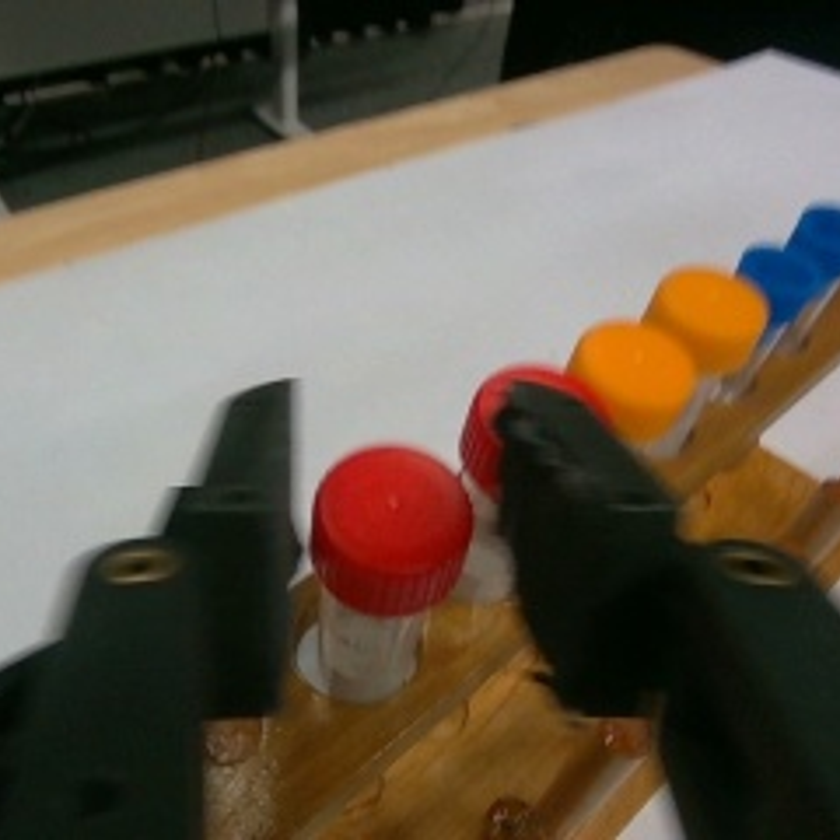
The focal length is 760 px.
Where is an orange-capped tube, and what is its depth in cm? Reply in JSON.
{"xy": [631, 362], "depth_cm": 13.0}
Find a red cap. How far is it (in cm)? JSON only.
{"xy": [393, 512], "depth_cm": 9.3}
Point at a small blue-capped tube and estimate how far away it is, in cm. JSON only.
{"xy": [785, 274], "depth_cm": 16.0}
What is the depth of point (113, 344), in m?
0.327
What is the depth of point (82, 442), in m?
0.286
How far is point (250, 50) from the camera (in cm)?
221.4
